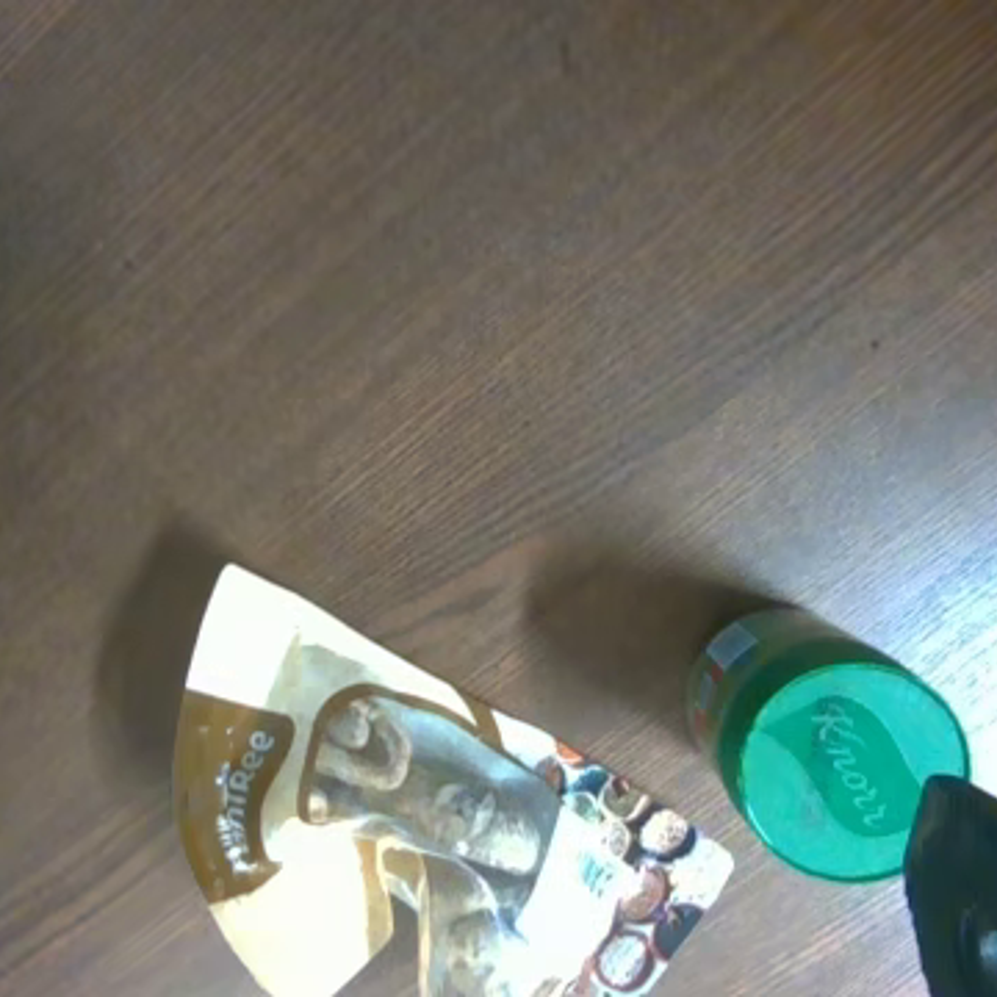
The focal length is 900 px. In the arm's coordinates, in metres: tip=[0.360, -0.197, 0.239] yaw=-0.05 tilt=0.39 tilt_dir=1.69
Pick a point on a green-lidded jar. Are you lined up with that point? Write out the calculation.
Green-lidded jar: pixel (823, 729)
Spot straight below the gripper: (498, 557)
Offset right in the picture ≈ 0.094 m
Offset up in the picture ≈ -0.038 m
Picture right, in the arm's axes = (cos(yaw), sin(yaw)) = (cos(-0.05), sin(-0.05)) = (0.999, -0.050)
Picture up, in the arm's axes = (-sin(yaw), cos(yaw)) = (0.050, 0.999)
Move = offset right × picture right + offset up × picture up = 0.094 × (0.999, -0.050) + (-0.038) × (0.050, 0.999) = (0.092, -0.043) m
New position = tip + move = (0.360, -0.197) + (0.092, -0.043) = (0.452, -0.240) m
Length of the move = √(0.092² + (-0.043)²) = 0.102 m
Lined up (within 0.02 m)? 0.102 ≥ 0.02, so no
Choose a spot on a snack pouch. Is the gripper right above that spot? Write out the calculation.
Snack pouch: pixel (366, 790)
Spot straight below the gripper: (498, 557)
Offset right in the picture ≈ -0.044 m
Offset up in the picture ≈ -0.078 m
Picture right, in the arm's axes = (cos(yaw), sin(yaw)) = (cos(-0.05), sin(-0.05)) = (0.999, -0.050)
Picture up, in the arm's axes = (-sin(yaw), cos(yaw)) = (0.050, 0.999)
Move = offset right × picture right + offset up × picture up = -0.044 × (0.999, -0.050) + (-0.078) × (0.050, 0.999) = (-0.048, -0.076) m
New position = tip + move = (0.360, -0.197) + (-0.048, -0.076) = (0.312, -0.273) m
Length of the move = √((-0.048)² + (-0.076)²) = 0.090 m
Lined up (within 0.02 m)? 0.090 ≥ 0.02, so no
